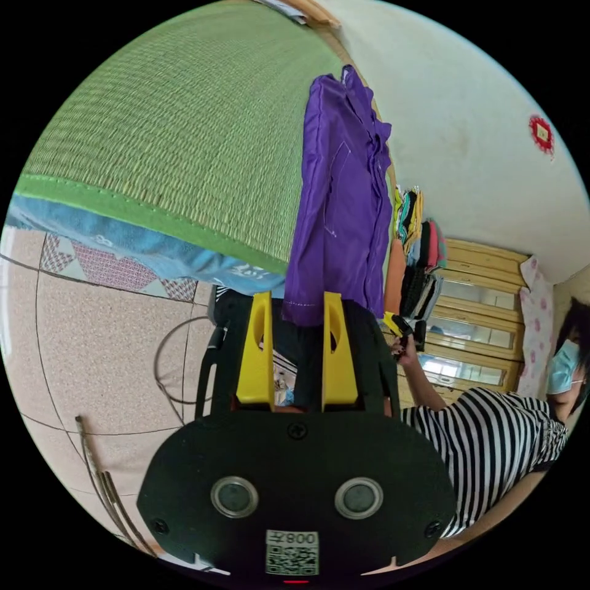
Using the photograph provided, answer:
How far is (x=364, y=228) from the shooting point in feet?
1.077

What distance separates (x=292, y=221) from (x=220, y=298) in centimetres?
52.1

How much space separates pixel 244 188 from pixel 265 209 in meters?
0.030

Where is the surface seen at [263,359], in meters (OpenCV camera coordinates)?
(-0.015, 0.027, 0.078)

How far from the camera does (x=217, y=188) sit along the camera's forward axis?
0.377 ft

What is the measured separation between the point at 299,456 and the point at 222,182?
17.6 cm

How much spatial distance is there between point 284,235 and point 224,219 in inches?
2.80

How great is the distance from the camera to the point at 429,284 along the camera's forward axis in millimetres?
1126

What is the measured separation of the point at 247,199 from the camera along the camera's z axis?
139mm

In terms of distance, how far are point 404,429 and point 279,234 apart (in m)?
0.183

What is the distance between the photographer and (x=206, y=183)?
0.107 m

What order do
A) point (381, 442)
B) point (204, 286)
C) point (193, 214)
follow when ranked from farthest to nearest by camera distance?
point (204, 286), point (193, 214), point (381, 442)

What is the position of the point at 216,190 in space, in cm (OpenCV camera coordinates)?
(-6.5, -9.0, 11.5)

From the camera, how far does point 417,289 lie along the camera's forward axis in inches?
45.10

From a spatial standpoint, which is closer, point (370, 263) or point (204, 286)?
point (370, 263)

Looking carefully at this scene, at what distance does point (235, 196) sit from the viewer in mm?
129

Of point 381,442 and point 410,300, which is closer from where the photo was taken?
point 381,442

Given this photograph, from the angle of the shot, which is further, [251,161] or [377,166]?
[377,166]

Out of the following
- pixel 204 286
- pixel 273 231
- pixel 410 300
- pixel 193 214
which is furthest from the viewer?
pixel 410 300

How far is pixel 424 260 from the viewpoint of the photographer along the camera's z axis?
118.5cm

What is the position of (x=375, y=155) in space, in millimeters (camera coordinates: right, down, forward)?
(237, -438, 378)

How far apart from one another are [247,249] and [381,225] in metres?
0.401

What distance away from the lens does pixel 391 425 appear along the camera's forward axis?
46mm
